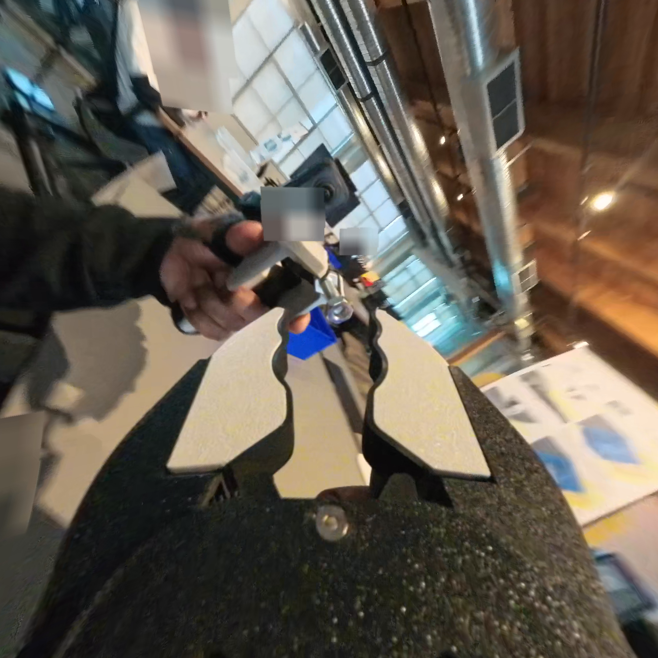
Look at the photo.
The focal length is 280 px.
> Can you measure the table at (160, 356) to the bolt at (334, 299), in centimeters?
32.0 cm
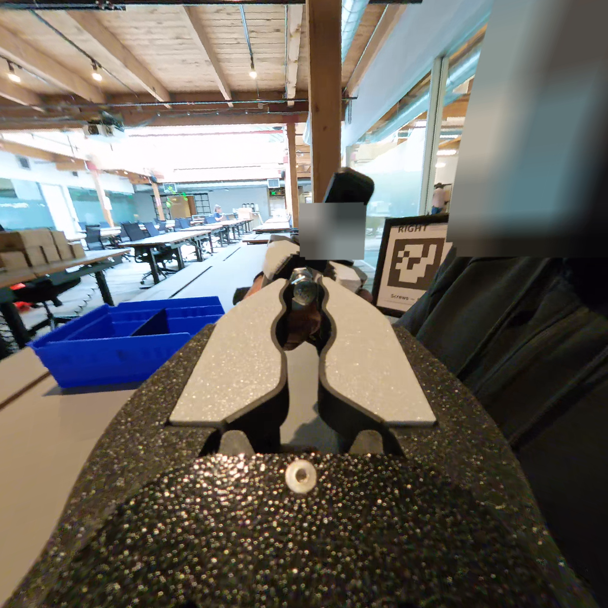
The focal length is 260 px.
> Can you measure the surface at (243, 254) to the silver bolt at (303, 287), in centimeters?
214.4 cm
